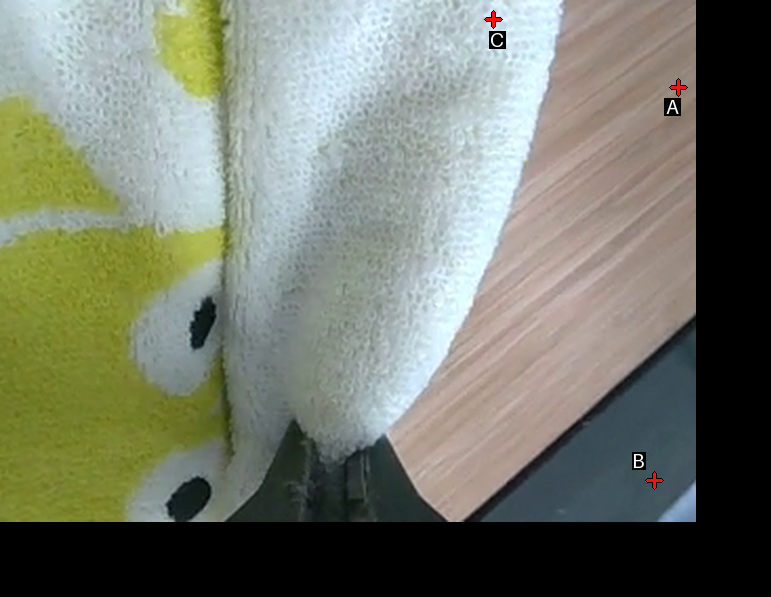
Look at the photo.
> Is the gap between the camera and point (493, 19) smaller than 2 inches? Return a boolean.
false
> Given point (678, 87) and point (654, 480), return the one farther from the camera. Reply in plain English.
Point (654, 480), it's more distant.
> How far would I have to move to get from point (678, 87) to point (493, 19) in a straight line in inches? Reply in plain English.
It comes to 5.2 inches.
